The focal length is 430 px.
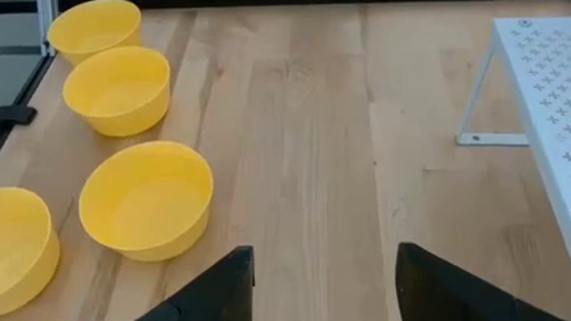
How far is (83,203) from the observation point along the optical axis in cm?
37.2

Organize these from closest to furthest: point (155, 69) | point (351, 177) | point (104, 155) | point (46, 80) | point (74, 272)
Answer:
point (74, 272) < point (351, 177) < point (104, 155) < point (155, 69) < point (46, 80)

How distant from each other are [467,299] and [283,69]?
19.58 inches

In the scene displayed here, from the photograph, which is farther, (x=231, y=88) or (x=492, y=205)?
(x=231, y=88)

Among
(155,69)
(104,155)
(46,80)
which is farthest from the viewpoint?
(46,80)

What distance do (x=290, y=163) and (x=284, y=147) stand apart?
2.4cm

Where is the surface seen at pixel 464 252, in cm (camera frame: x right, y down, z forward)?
(15.6, 8.0, 37.3)

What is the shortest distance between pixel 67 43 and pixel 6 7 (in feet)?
0.696

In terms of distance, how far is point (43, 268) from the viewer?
1.163 ft

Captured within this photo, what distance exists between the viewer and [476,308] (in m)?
0.070

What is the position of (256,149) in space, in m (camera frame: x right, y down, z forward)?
(-0.031, -0.011, 0.464)

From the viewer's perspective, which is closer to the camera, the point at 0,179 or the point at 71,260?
the point at 71,260

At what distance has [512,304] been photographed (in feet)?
0.234

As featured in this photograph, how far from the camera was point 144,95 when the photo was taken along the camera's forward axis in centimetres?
52.4

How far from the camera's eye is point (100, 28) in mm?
587

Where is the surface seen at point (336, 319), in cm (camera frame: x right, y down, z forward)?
(4.1, 12.7, 34.0)

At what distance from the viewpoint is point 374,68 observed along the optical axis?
54.2 centimetres

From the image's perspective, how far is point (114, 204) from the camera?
41.2 cm

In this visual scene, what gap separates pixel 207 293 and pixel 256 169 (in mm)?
371

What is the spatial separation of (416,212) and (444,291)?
0.337 m

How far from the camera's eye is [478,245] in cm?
37.7

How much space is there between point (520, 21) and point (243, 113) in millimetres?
286

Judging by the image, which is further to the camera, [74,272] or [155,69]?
[155,69]
